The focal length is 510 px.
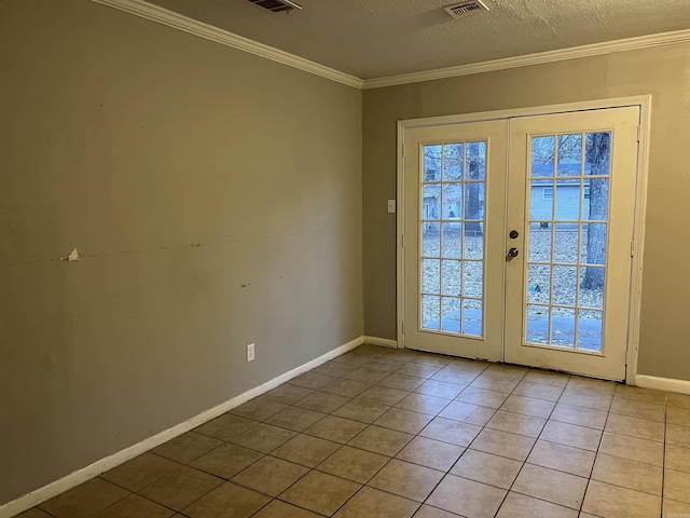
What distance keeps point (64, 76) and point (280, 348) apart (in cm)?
222

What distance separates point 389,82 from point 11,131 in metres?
2.96

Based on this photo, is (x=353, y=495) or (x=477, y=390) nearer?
(x=353, y=495)

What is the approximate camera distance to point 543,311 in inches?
153

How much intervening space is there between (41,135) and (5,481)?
1.52 metres

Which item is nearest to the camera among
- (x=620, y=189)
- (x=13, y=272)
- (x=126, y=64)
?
(x=13, y=272)

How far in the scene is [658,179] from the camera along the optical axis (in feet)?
11.2

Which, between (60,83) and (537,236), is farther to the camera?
(537,236)

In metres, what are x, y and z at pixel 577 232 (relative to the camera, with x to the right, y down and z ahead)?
(1.69, -0.19, 3.70)

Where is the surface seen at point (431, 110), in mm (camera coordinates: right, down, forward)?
(714, -1219, 4168)

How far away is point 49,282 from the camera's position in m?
2.32

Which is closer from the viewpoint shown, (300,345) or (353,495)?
(353,495)

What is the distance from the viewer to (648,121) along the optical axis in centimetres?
340

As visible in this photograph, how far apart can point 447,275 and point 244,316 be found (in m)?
1.79

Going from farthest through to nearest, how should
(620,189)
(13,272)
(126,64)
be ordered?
(620,189) > (126,64) > (13,272)

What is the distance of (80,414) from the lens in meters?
2.47

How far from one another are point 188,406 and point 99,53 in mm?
1983

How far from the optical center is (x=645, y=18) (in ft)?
9.74

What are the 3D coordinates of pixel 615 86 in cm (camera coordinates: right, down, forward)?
(185, -118, 348)

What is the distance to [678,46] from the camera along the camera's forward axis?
3.27 m

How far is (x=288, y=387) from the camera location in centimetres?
368

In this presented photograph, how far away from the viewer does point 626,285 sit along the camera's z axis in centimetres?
358

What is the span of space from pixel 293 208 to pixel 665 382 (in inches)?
113
